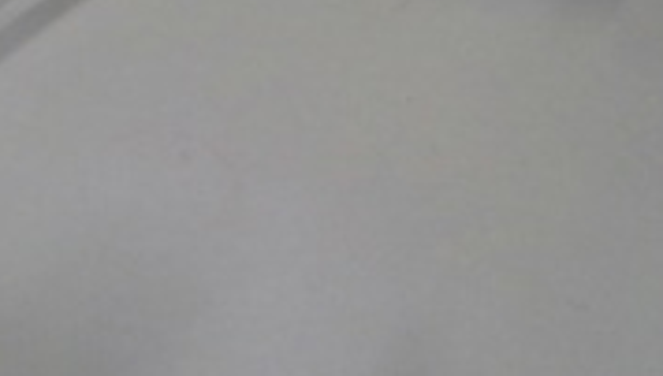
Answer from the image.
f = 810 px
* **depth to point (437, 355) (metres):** 0.18
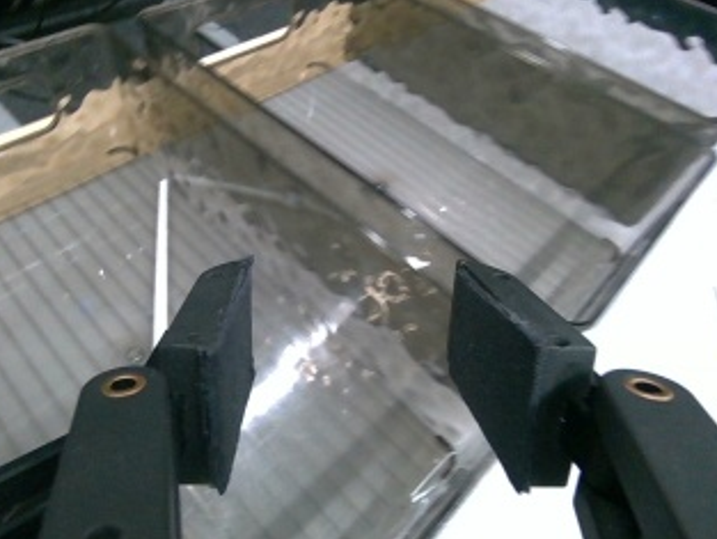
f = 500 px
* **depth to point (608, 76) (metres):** 0.28
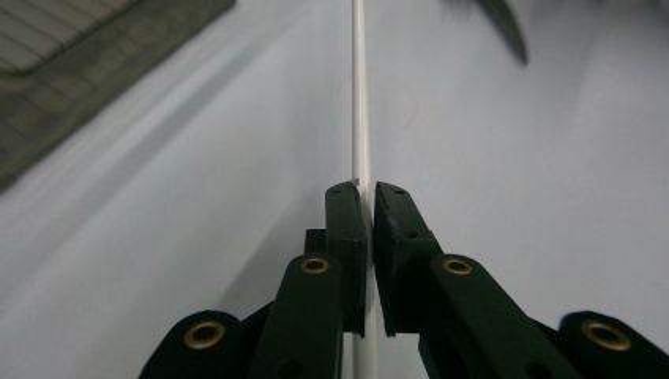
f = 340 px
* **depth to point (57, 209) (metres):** 0.12
